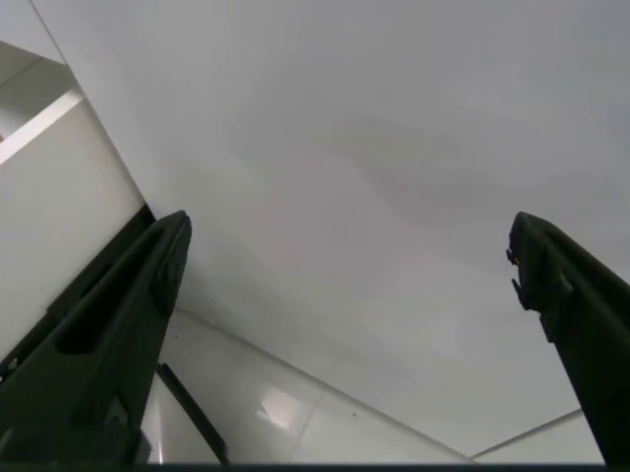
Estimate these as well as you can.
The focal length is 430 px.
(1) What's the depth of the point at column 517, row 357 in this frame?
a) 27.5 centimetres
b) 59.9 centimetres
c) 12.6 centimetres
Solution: a
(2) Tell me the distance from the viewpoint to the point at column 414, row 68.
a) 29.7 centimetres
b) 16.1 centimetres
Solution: b
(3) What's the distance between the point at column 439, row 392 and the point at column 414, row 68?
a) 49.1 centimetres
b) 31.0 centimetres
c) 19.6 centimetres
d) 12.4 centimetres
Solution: b
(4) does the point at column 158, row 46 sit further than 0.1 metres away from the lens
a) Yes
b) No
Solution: a
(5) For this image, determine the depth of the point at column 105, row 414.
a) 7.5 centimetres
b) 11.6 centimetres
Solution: a
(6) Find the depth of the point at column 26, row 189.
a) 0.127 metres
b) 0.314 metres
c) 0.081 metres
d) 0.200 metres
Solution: b
